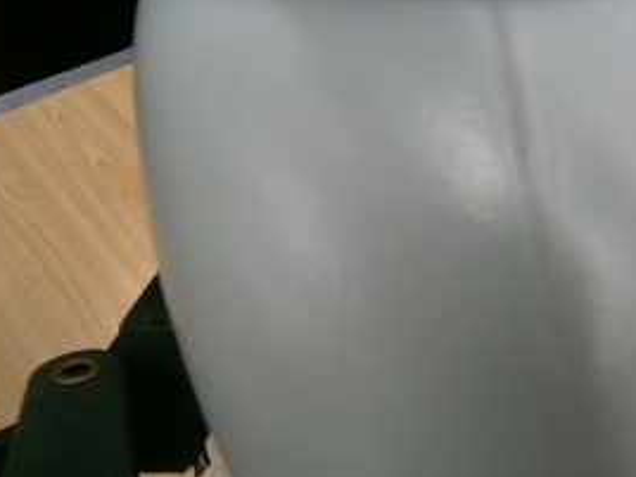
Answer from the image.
Q: Which one is less deep in the scene, the spot at pixel x=27, y=335 or the spot at pixel x=124, y=202?
A: spot at pixel x=27, y=335
Q: Guess how far the spot at pixel x=107, y=134 is from the lens. (in inches) Just the number.
A: 17
Q: What is the direct line distance between the spot at pixel x=100, y=119 and the spot at pixel x=81, y=300? (in inches) Just the number.
A: 7
Q: Please report the distance between the lens and the spot at pixel x=81, y=300. (in inches) Just the number.
A: 13
Q: Let me know the depth of the spot at pixel x=72, y=150. (in inches) Just the number.
A: 16
Q: Say which is nearer to the lens: the spot at pixel x=93, y=466 or the spot at pixel x=100, y=119.
A: spot at pixel x=93, y=466
Q: How far off is the spot at pixel x=93, y=466 from the spot at pixel x=124, y=202? (in inches) Just the number.
A: 14
